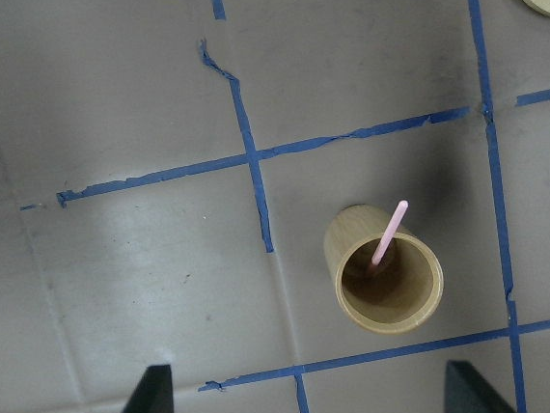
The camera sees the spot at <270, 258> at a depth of 18 in.
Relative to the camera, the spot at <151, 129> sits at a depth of 18 in.
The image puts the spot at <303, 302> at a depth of 19 in.
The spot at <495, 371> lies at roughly 19 in from the camera.
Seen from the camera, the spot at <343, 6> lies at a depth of 17 in.
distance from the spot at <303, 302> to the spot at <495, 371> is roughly 9 in
